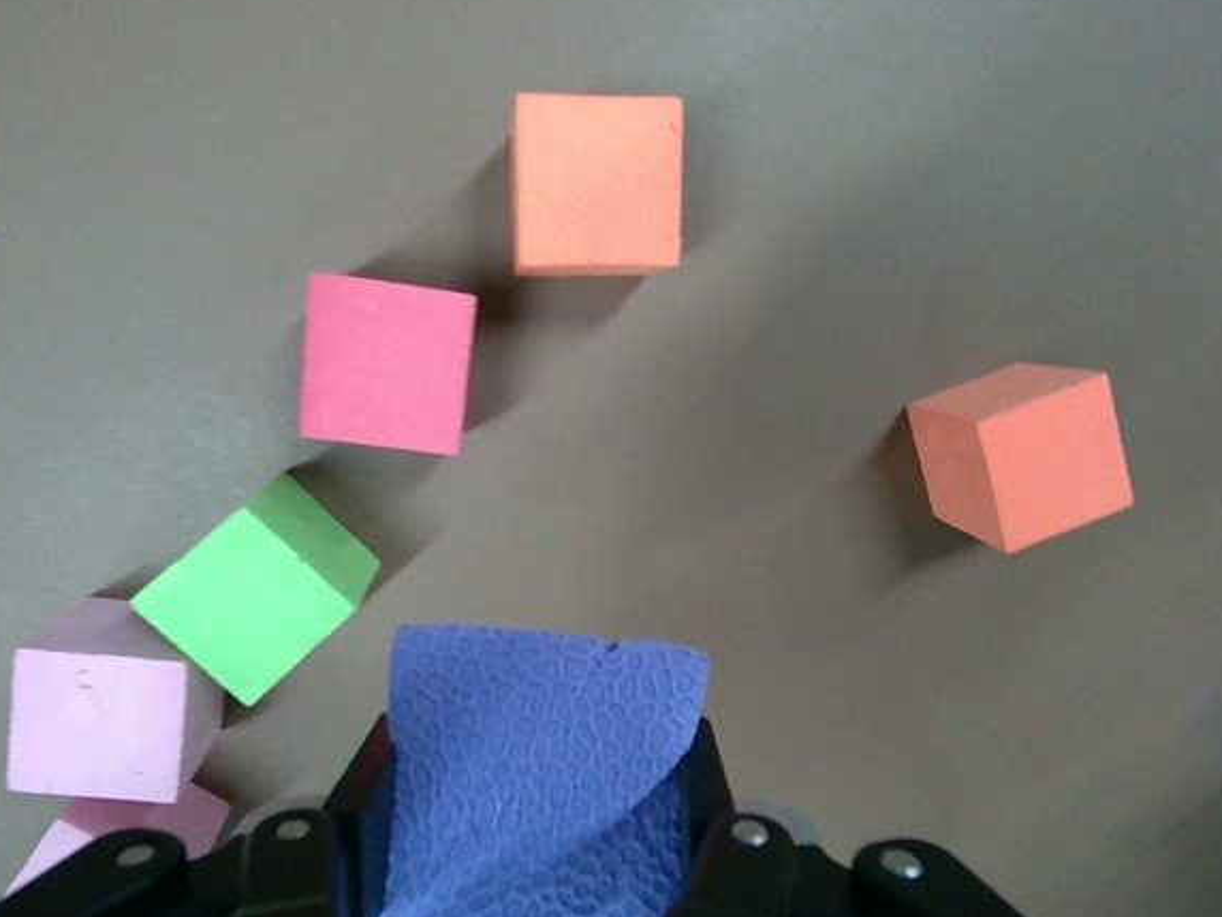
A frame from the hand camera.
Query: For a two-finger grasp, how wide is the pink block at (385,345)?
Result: Approximately 59 mm
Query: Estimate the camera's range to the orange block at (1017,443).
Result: Approximately 336 mm
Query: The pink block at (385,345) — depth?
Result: Approximately 303 mm
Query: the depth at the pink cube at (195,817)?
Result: Approximately 372 mm
